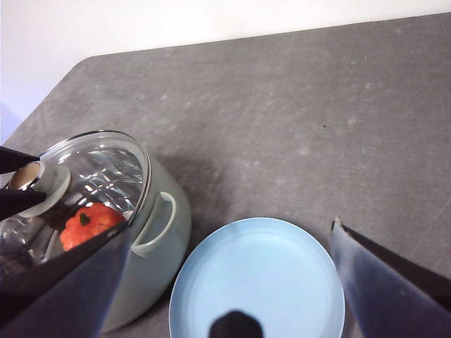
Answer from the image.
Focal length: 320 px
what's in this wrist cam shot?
A grey table with a light blue plate, a pot with a clear lid, and a small orange pumpkin-like object by the pot, with dark gripper parts at the edges.
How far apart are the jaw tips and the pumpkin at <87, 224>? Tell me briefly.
About 0.309 m from the pumpkin at <87, 224>.
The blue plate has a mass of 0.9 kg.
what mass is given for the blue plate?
The blue plate's mass is given as 0.9 kg.
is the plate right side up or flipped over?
The plate is lying right side up on the table.
